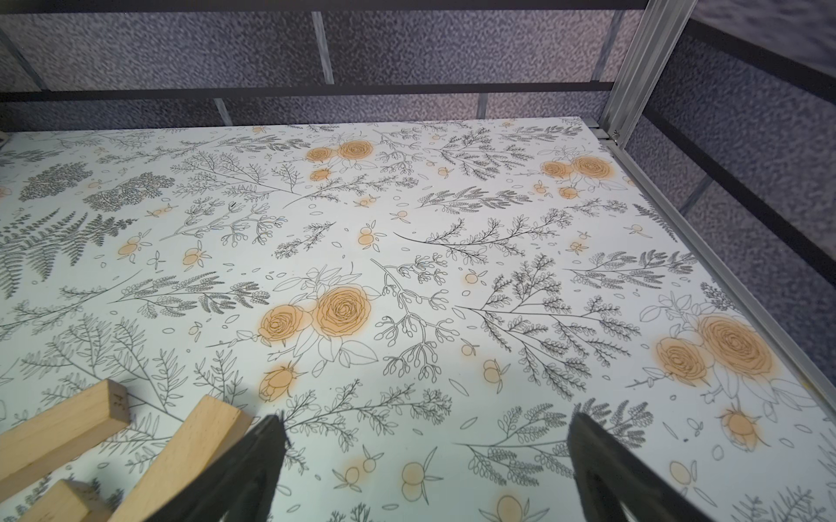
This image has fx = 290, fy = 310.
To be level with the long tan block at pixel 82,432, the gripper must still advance 3 cm.
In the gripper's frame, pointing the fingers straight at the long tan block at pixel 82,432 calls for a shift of 17 cm to the left and 5 cm down.
